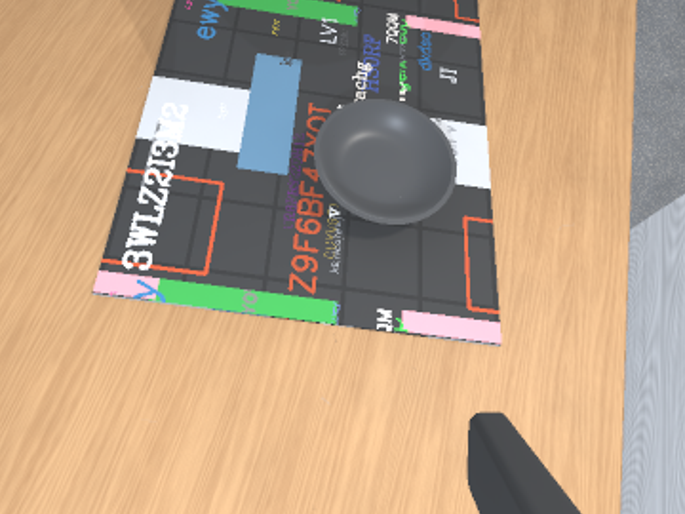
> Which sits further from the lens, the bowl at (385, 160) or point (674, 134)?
point (674, 134)
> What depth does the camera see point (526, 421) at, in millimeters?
326 millimeters
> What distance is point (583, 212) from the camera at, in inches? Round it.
15 inches
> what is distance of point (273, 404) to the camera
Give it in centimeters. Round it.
30 centimeters
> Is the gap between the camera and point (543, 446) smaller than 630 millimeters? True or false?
true
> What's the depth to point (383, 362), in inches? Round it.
13 inches
